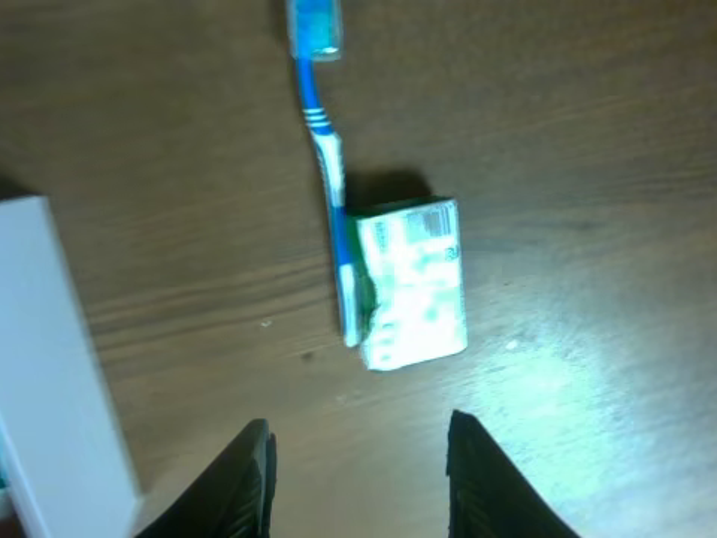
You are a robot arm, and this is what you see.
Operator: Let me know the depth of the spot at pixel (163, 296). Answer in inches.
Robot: about 10.2in
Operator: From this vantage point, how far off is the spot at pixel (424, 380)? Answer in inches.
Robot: about 11.7in
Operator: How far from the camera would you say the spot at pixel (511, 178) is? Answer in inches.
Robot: about 10.8in
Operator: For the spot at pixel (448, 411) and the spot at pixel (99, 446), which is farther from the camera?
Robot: the spot at pixel (448, 411)
